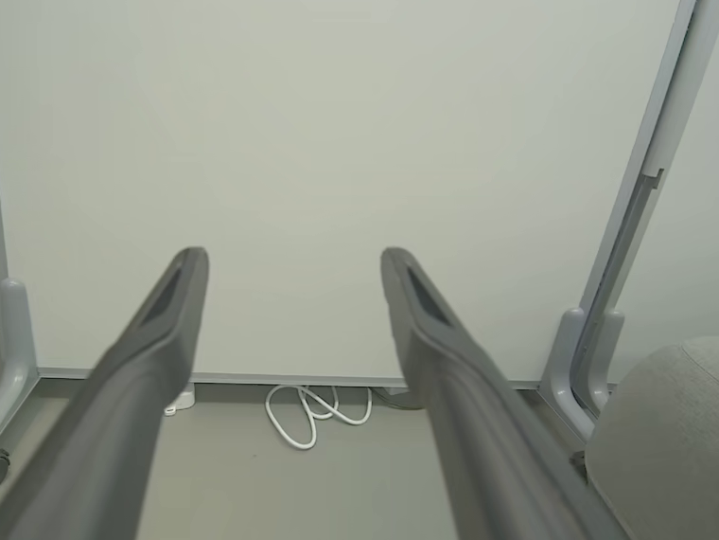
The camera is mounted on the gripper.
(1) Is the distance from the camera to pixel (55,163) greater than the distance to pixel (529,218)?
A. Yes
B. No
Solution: B. No
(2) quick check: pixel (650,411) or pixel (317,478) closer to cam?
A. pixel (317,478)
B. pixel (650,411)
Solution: B. pixel (650,411)
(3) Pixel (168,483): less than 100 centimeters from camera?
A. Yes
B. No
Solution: A. Yes
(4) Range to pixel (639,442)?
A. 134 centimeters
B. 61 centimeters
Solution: B. 61 centimeters
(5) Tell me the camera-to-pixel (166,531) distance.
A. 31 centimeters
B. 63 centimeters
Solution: B. 63 centimeters
